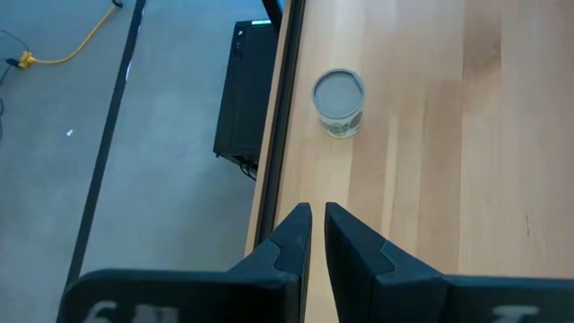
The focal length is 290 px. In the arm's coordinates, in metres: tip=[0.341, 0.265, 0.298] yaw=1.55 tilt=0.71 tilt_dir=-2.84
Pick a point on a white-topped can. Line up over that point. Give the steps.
White-topped can: pixel (339, 86)
Going straight down, the gripper lands at: (356, 247)
Gap right in the picture: about -0.003 m
Gap up in the picture: about 0.187 m
Picture right, in the arm's axes = (cos(yaw), sin(yaw)) = (cos(1.55), sin(1.55)) = (0.021, 1.000)
Picture up, in the arm's axes = (-sin(yaw), cos(yaw)) = (-1.000, 0.021)
Move = gap right * picture right + gap up * picture up = -0.003 * (0.021, 1.000) + 0.187 * (-1.000, 0.021) = (-0.187, 0.001) m
Goal = tip + move = (0.341, 0.265) + (-0.187, 0.001) = (0.154, 0.266) m
Length of the move = sqrt((-0.187)^2 + 0.001^2) = 0.187 m
Lined up before moving (within 0.02 m)? 0.187 >= 0.02, so no
